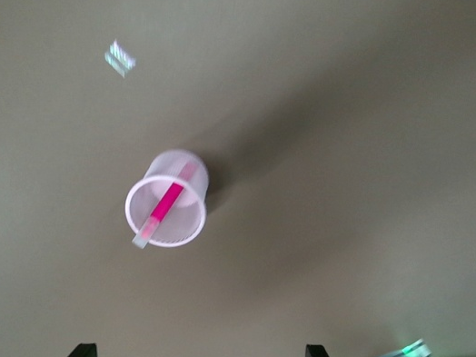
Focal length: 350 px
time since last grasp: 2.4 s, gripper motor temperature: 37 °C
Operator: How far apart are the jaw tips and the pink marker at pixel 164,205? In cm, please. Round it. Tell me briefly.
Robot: Looks like 26 centimetres.
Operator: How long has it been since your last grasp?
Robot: 2.4 s
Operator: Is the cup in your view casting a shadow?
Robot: Yes, it is.
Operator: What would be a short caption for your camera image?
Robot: Pink marker in a pale cup
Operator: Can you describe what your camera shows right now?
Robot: A pale cup with a bright pink marker-like stick in it stands on a plain grey-brown surface, with a small shiny piece lying nearby and dark tips at the bottom edge.
